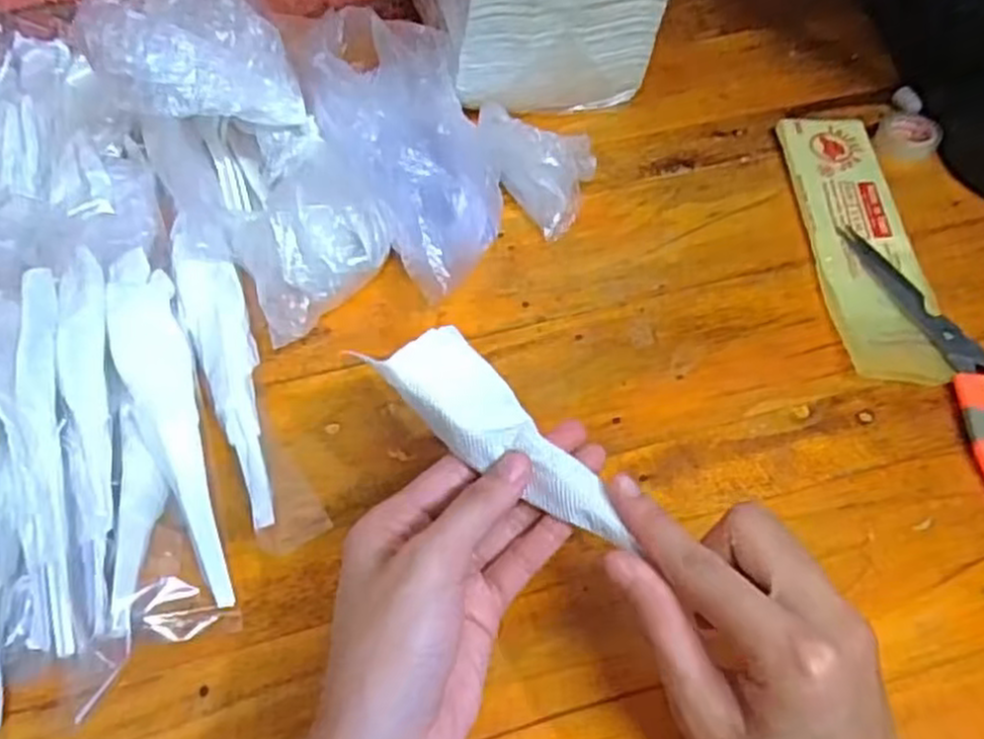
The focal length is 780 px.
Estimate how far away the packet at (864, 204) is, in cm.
44.6
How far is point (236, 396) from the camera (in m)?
0.359
